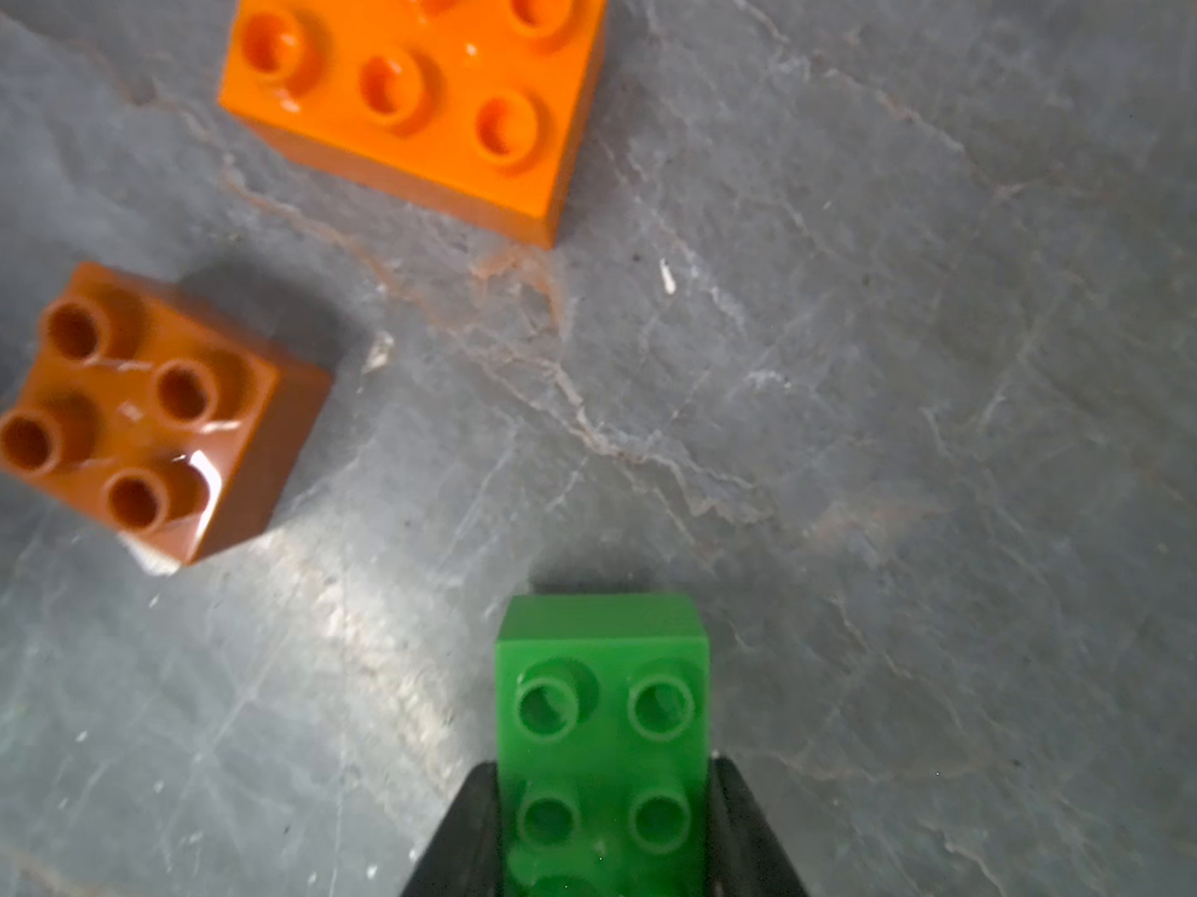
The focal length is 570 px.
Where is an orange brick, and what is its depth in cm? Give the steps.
Position in the image: (413, 70)
Edges: (236, 18), (587, 113)
Span in the image = sqrt((587 - 236)^2 + (113 - 18)^2) = 364 px
Physical span: about 4.8 cm
Distance from the camera = focal length * physical span / span in the image = 570 * 4.8 / 364 = 7.5 cm
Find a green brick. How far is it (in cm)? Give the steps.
Position in the image: (601, 659)
Edges: (501, 787), (705, 784)
Span in the image = sqrt((705 - 501)^2 + (787 - 784)^2) = 204 px
Physical span: about 2.9 cm
Distance from the camera = focal length * physical span / span in the image = 570 * 2.9 / 204 = 8.1 cm
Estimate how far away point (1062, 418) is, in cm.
10.7
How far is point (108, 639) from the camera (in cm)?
10.6
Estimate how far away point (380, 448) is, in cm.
10.4
